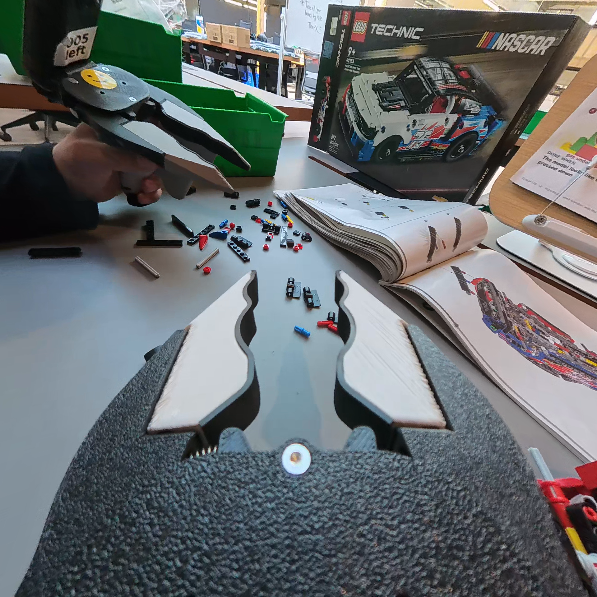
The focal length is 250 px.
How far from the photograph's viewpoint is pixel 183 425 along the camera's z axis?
0.202 ft

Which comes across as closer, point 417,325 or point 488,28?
point 417,325

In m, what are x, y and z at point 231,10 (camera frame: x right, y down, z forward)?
(-1.116, -4.779, 4.151)

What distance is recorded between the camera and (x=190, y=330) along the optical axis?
0.300ft

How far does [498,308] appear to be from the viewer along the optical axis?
27.5 cm

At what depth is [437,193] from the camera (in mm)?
477

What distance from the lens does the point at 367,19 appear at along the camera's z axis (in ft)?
1.567

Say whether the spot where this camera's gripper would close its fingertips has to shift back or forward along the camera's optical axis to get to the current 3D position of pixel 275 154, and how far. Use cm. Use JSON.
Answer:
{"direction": "forward", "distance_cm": 30.8}

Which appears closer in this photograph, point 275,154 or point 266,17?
point 275,154

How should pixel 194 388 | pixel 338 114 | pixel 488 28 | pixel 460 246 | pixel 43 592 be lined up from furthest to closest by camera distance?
pixel 338 114 > pixel 488 28 > pixel 460 246 > pixel 194 388 > pixel 43 592

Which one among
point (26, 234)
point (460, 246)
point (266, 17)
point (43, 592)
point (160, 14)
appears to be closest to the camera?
point (43, 592)

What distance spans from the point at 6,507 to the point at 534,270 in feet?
1.922

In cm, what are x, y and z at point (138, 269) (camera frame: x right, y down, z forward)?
(-16.4, -2.9, 25.6)

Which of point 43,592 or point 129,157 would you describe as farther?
point 129,157

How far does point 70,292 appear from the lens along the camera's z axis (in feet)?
0.731

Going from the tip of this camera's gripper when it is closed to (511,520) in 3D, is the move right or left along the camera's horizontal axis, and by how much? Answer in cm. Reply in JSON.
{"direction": "right", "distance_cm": 4.0}

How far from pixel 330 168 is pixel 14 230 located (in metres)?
0.550

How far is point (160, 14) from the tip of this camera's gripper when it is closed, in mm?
630

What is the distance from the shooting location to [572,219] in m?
0.318

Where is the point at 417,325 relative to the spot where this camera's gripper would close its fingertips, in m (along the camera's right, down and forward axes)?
(0.125, 0.042, 0.109)

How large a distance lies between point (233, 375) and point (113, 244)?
0.944 ft

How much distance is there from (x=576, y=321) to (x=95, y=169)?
558 millimetres

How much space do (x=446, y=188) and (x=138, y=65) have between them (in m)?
0.632

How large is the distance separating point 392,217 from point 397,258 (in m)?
0.081

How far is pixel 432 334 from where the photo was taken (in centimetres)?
25.5

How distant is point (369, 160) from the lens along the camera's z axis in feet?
1.886

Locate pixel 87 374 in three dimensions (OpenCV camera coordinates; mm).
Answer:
(-148, 53, 176)
